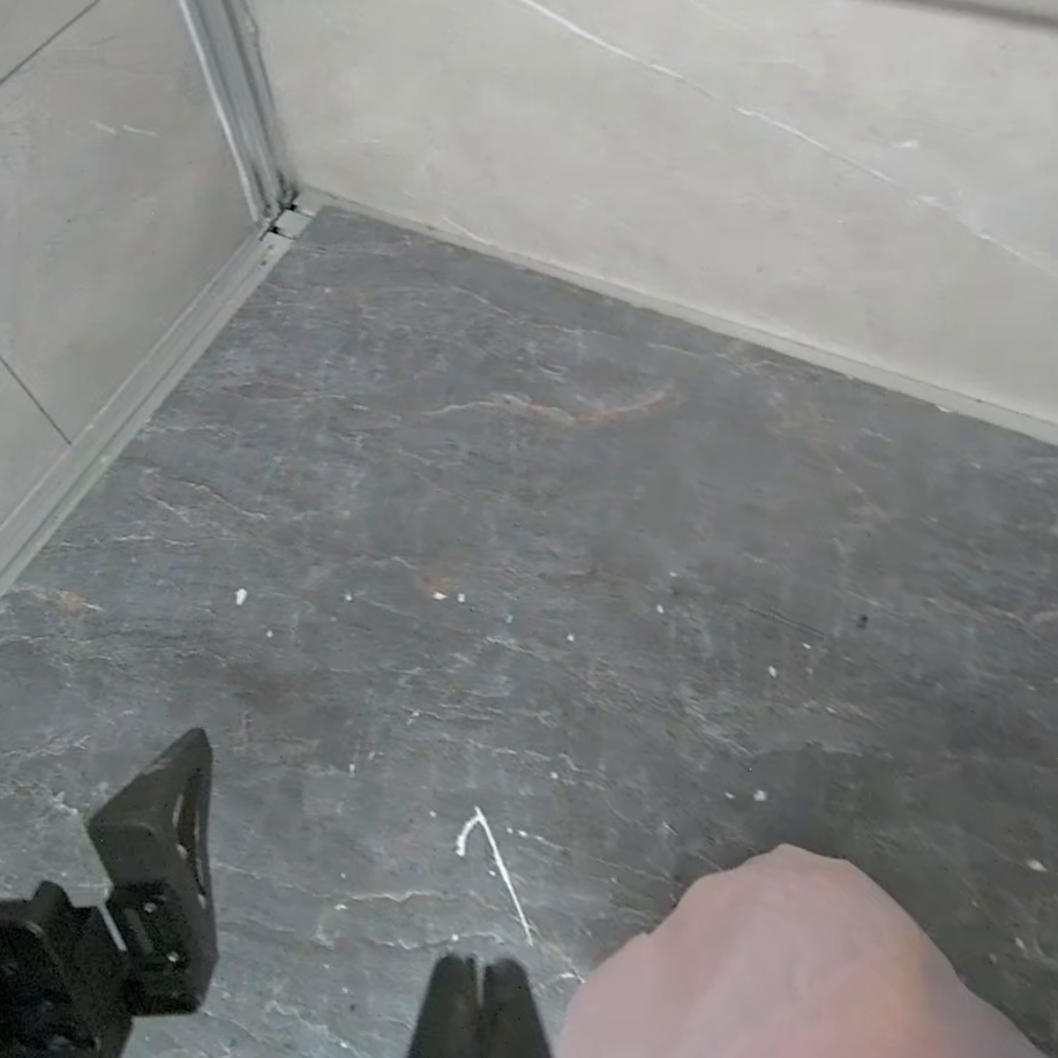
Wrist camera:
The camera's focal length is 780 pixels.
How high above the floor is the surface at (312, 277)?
roughly 0.0 centimeters
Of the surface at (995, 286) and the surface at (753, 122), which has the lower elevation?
the surface at (995, 286)
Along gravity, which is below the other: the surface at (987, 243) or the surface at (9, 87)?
the surface at (987, 243)
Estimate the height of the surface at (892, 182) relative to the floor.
roughly 11.6 centimeters
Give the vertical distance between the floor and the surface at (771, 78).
roughly 15.7 centimeters
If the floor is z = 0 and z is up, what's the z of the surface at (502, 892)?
roughly 0.0 centimeters
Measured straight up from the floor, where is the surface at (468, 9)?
roughly 15.6 centimeters
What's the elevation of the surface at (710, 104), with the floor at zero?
roughly 13.4 centimeters
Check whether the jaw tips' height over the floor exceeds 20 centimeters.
yes
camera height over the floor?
roughly 44.0 centimeters
